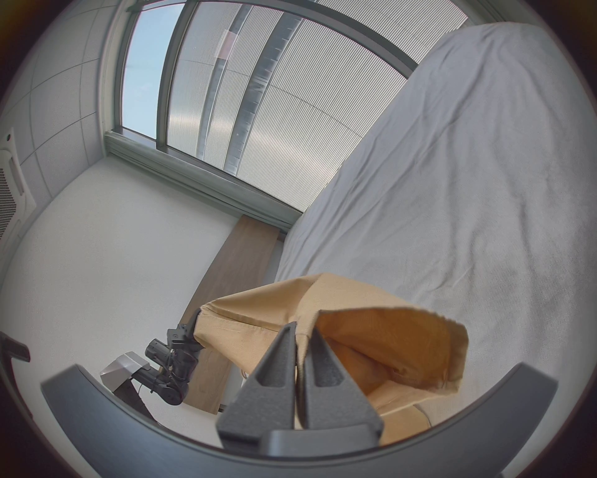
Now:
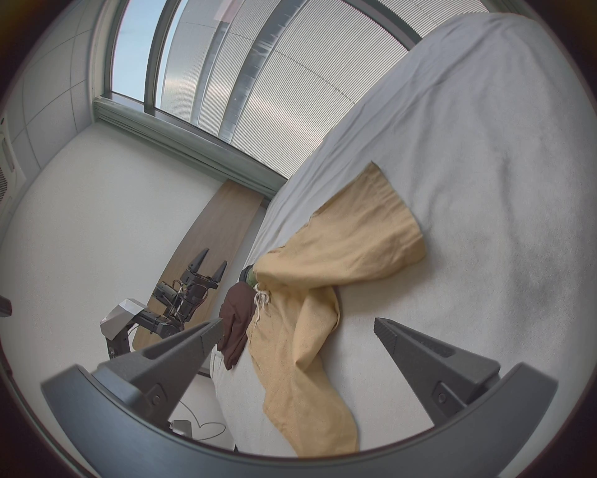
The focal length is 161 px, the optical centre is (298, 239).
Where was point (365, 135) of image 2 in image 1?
[388, 172]
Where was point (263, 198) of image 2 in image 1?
[279, 232]
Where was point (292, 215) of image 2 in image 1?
[321, 251]
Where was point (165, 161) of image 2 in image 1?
[180, 199]
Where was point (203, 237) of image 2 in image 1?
[224, 274]
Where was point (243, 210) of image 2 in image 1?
[261, 244]
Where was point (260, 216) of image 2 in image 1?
[278, 249]
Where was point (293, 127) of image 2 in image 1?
[304, 161]
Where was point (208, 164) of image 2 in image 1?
[223, 201]
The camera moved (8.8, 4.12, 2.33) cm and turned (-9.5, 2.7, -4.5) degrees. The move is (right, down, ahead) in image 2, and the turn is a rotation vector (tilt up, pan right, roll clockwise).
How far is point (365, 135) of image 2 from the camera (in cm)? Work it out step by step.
In image 1: (388, 172)
Lens distortion: too large to triangulate
Estimated depth ~ 39.4 cm
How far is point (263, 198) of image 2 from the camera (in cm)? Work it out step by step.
In image 1: (279, 232)
Lens distortion: small
Without the rotation = (279, 232) rotated by (9.5, -2.7, 4.5) degrees = (272, 203)
Parallax in x = 272 - 263 = 9 px, too small to triangulate
Estimated depth ~ 147.7 cm
